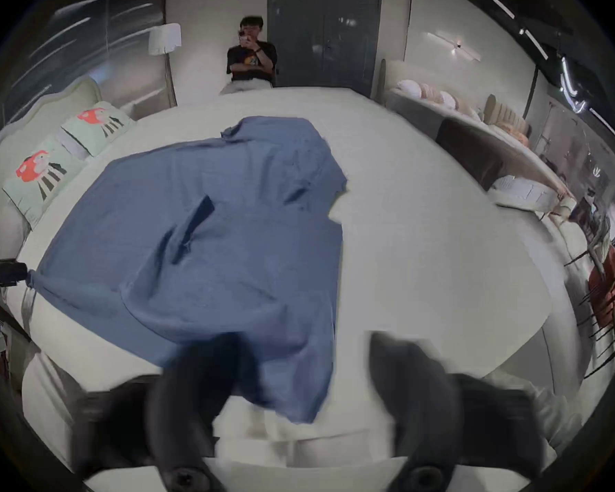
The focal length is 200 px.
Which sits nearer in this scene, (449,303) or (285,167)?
(449,303)

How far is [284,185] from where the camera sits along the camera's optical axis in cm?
24.5

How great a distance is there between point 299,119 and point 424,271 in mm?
435

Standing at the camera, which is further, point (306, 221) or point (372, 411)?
point (306, 221)

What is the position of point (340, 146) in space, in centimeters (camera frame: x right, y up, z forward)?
(6.3, 19.2, 34.3)

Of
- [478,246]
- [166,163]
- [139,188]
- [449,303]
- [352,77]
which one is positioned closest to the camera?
[449,303]

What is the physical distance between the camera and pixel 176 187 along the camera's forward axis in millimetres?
250

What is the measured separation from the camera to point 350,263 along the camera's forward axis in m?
0.18

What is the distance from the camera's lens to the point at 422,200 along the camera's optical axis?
0.25m

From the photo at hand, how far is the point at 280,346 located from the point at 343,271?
0.09 m

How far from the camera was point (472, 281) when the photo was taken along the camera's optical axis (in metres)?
0.17

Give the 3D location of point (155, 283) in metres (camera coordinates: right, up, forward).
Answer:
(-0.145, -0.035, 0.149)

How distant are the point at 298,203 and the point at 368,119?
0.49m

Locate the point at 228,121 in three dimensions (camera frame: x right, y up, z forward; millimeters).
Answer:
(-235, 370, 475)

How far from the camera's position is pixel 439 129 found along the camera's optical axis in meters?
1.25

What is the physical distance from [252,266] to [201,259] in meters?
0.05

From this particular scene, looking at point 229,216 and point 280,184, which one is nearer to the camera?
point 229,216

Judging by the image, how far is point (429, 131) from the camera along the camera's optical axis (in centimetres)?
138.2

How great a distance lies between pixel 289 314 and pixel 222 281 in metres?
0.07

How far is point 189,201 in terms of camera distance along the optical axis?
0.743 feet

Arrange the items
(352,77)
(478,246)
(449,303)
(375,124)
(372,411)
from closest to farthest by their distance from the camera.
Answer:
1. (372,411)
2. (449,303)
3. (478,246)
4. (375,124)
5. (352,77)

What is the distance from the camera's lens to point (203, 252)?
17.9 centimetres

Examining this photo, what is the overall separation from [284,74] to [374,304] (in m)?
2.95
